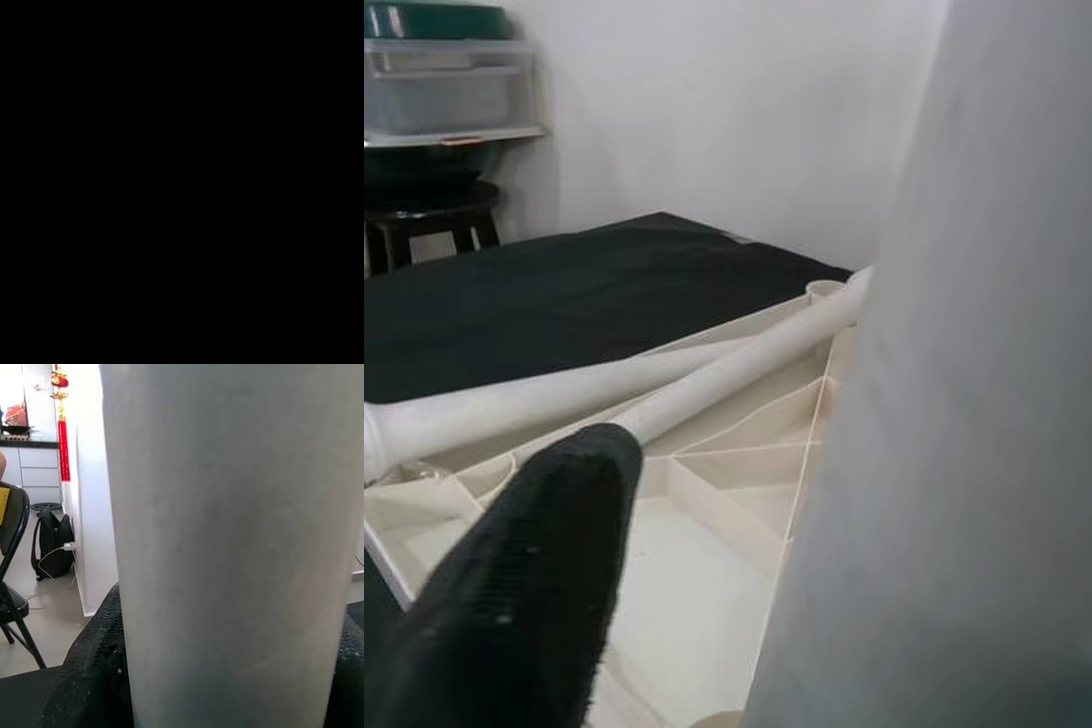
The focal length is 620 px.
(1) What's the range from the camera to the bowl @ (x=413, y=144)?
Solution: Somewhere near 990 mm.
(2) What's the camera depth reading for point (x=405, y=90)?
Solution: Close to 973 mm.
(3) Checking: how far is point (x=448, y=145) from my camera right now?
Solution: 1043 mm or so.
(4) Point (x=840, y=129) and point (x=673, y=361): which one is nearer to the camera?
Solution: Point (x=673, y=361) is in front.
(5) Estimate the distance from the camera to point (x=470, y=585).
Solution: 65 mm from the camera.
(6) how far away is point (x=448, y=145) from the bowl @ (x=413, y=144)
Solution: approx 63 mm
